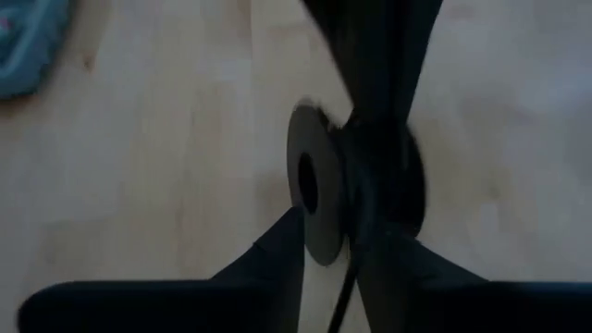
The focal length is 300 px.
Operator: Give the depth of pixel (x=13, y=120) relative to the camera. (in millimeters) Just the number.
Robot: 218
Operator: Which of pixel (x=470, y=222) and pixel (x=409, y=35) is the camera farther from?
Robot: pixel (x=470, y=222)
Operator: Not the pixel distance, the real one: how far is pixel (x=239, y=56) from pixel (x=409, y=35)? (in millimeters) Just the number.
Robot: 153
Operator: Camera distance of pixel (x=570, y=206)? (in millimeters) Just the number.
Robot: 151
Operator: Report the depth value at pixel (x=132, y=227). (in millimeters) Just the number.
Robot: 171
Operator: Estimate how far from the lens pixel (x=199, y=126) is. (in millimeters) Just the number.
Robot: 199
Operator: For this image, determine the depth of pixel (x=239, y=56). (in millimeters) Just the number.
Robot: 226
